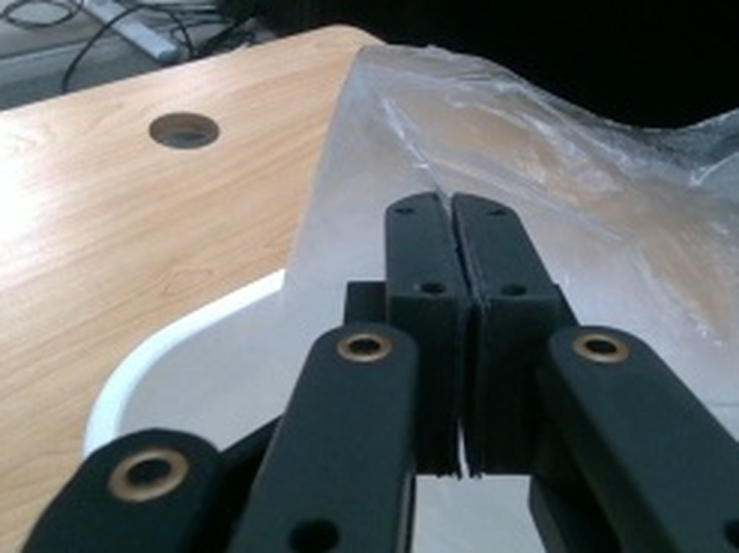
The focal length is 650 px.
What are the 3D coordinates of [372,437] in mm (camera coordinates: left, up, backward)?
(0, -15, -62)

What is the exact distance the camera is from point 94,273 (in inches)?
14.37

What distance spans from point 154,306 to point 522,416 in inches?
11.75

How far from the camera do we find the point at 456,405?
88 mm

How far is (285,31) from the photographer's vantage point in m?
1.817

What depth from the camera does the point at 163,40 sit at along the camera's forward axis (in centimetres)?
176.0

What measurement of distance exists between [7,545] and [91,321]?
11.6 cm

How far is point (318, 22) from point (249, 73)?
1096 millimetres

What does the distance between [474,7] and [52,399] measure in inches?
46.34

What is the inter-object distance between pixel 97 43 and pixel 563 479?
194.1 cm

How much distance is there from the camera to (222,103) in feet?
1.684

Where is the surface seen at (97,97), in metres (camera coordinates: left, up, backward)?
(0.202, 0.134, -0.493)

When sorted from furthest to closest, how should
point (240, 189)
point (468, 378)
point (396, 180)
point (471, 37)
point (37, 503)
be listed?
point (471, 37) > point (240, 189) > point (37, 503) > point (396, 180) > point (468, 378)

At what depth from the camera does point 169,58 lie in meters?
1.719

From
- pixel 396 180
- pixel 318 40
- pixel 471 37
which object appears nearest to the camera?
pixel 396 180

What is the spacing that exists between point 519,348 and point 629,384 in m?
0.018

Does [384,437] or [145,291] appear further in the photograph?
[145,291]

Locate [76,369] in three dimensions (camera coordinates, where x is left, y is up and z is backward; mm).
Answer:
(140, -44, -318)

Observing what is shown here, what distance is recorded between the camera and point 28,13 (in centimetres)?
181.2

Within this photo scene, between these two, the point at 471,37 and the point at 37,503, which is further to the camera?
the point at 471,37

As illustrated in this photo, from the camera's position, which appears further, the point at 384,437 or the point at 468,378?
the point at 468,378

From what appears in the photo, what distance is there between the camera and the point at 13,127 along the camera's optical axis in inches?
17.75

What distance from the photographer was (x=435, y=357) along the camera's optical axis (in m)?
0.085
